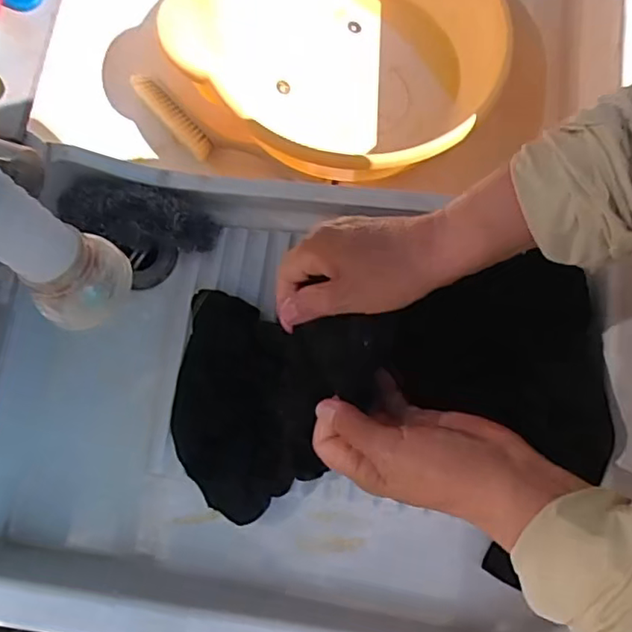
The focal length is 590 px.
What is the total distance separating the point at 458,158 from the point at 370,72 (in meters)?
0.166

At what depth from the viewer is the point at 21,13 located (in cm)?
47.3

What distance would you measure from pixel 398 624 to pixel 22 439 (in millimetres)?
336

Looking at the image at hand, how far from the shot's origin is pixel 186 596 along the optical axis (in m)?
0.439

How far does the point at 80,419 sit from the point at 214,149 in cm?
31.7

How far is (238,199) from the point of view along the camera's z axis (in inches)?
19.63

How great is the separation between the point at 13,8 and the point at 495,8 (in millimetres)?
467

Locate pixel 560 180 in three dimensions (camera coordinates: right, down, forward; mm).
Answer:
(121, -67, 288)

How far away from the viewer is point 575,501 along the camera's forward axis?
0.292 metres

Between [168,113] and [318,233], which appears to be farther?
[168,113]

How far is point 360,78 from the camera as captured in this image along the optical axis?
69.5 cm

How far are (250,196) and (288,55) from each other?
0.260m

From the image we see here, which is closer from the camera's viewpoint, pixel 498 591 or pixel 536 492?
pixel 536 492

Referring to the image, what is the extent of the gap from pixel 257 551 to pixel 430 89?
527 millimetres

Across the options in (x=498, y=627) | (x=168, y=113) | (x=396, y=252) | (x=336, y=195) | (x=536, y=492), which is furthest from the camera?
(x=168, y=113)

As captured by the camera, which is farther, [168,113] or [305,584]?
[168,113]

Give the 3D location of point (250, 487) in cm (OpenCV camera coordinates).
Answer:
(-4.9, 12.8, 43.9)

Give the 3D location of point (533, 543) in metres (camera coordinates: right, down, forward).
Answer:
(0.105, 0.110, 0.282)

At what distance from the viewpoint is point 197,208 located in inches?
19.82

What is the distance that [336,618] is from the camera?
0.424 m

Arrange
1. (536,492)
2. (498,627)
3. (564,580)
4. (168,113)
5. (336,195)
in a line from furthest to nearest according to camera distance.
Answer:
(168,113), (336,195), (498,627), (536,492), (564,580)

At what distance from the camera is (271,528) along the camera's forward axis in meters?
0.453

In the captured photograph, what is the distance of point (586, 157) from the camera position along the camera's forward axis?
28.3cm
